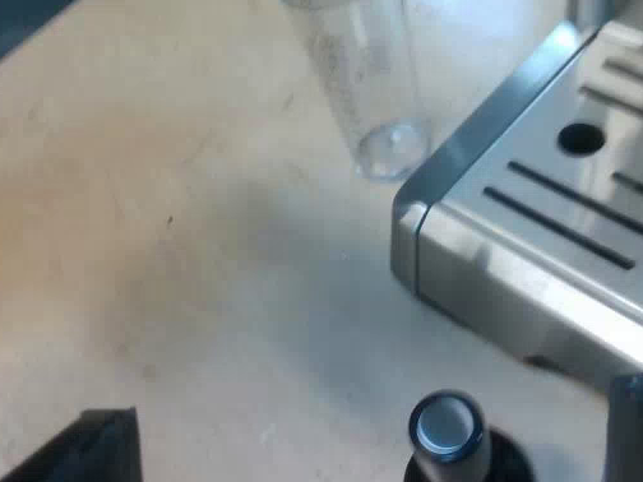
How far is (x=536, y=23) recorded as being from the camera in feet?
1.430

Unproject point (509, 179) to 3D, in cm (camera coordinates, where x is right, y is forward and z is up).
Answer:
(7.5, 30.9, 2.5)

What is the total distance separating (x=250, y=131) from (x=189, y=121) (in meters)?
0.043

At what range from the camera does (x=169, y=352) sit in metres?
0.379

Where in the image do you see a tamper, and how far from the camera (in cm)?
[458,464], 24.2 cm

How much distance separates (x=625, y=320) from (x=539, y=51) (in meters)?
0.143

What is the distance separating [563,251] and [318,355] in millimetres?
124

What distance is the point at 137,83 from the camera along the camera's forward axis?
0.504 metres

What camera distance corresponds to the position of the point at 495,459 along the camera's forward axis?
0.285 m

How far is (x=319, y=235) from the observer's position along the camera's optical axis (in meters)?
0.394

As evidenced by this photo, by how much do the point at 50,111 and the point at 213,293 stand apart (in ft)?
0.655

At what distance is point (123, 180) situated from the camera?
45.7 centimetres

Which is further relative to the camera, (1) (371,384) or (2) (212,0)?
(2) (212,0)

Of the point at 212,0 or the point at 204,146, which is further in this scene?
the point at 212,0

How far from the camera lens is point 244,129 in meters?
0.453

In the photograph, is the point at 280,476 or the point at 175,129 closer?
the point at 280,476

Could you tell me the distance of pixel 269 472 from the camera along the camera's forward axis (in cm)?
32.8

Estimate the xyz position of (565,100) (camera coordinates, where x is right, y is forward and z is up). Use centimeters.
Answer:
(10.2, 32.5, 5.9)
